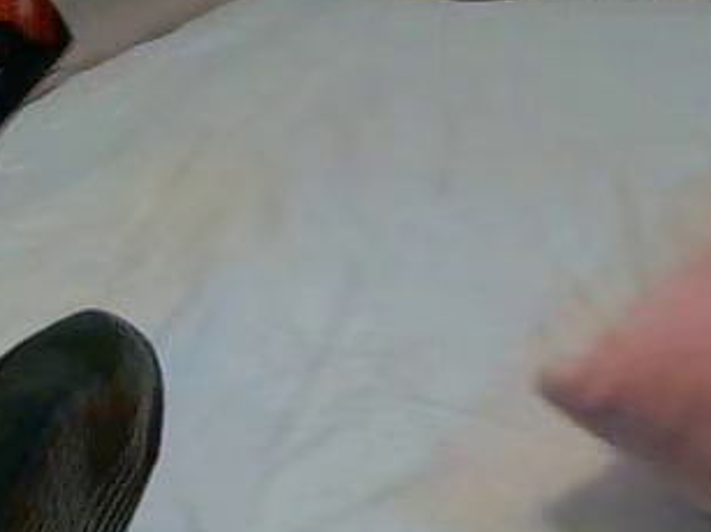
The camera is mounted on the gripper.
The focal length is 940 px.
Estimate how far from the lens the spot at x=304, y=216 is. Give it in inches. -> 24.9 in.
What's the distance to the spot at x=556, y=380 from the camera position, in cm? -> 32.9 cm.
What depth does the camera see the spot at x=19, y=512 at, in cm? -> 6.8 cm.
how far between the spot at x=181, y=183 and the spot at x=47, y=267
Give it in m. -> 0.148 m.
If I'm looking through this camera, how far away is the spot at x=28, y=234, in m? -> 0.628 m.
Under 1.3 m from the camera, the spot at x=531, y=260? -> Yes.
